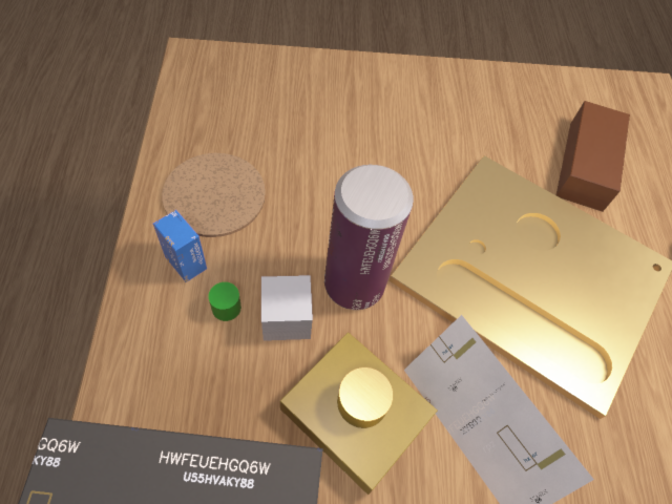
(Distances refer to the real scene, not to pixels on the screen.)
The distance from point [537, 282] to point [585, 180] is 11.4 centimetres.
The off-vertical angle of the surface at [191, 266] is 0 degrees.
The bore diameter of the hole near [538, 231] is 4.1 centimetres.
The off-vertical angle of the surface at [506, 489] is 32 degrees.
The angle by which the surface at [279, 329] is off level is 90 degrees.
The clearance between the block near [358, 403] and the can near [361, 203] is 2.8 centimetres.
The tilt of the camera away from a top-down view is 31 degrees.
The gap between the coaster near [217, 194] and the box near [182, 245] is 1.1 centimetres.
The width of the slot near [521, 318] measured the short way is 3.8 centimetres.
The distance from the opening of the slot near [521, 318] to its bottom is 0.8 centimetres.
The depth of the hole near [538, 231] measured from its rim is 0.6 centimetres.
